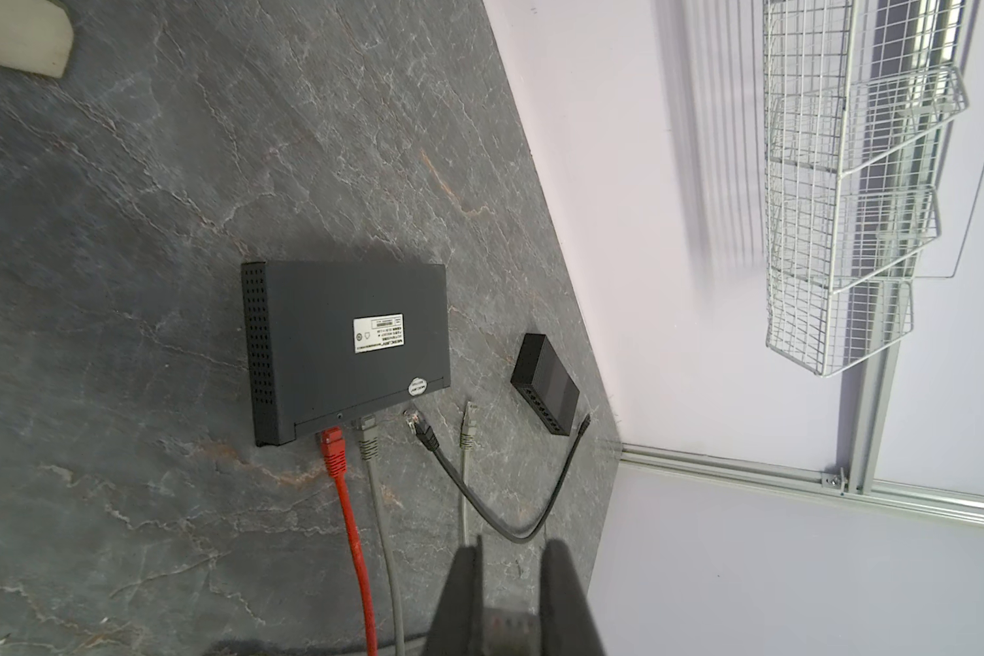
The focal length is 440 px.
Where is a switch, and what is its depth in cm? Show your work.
Location: (348, 340)
Edges: (341, 262), (355, 421)
Size in pixels = sqrt((355 - 341)^2 + (421 - 262)^2) = 160 px
True size: about 10.0 cm
Distance = focal length * true size / size in pixels = 440 * 10.0 / 160 = 27.5 cm
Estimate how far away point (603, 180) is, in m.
0.590
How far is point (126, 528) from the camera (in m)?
0.214
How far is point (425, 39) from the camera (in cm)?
39.5
